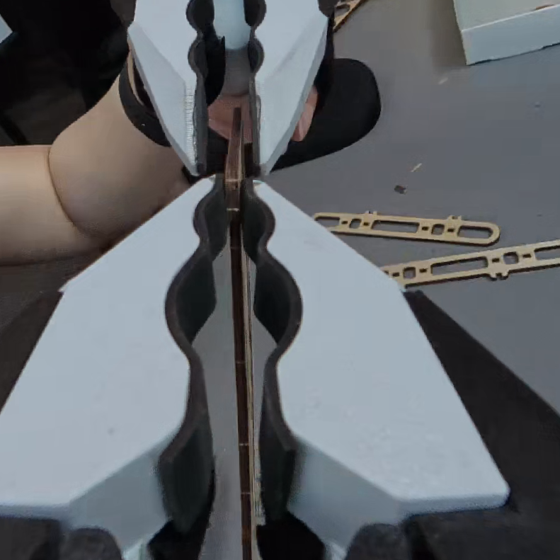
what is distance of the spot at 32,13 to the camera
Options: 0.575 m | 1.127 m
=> 1.127 m
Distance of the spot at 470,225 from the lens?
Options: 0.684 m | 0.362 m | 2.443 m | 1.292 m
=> 0.362 m
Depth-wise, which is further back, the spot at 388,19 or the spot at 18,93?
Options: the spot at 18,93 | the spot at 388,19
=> the spot at 18,93
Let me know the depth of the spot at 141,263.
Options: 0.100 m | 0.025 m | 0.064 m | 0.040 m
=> 0.100 m
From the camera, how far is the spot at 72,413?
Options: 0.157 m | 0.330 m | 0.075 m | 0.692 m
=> 0.075 m
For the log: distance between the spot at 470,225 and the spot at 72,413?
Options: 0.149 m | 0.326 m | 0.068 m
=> 0.326 m
